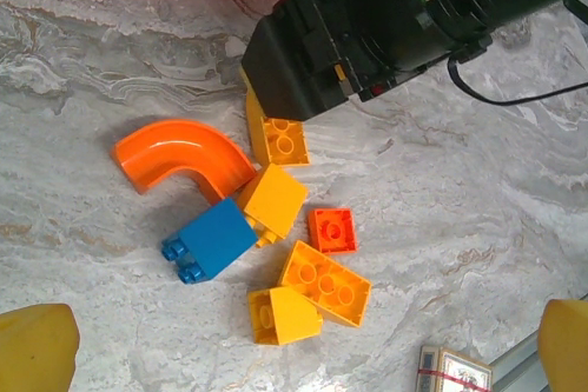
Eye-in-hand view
If the arm picks up the small red-orange brick at (331, 228) and sets it down on the blue brick at (212, 240), is its sideways motion in the image leftward? Yes
Suppose the blue brick at (212, 240) was the goal and the gripper had been traveling to the right as the camera sees it. Has it overshot or stopped short? Overshot
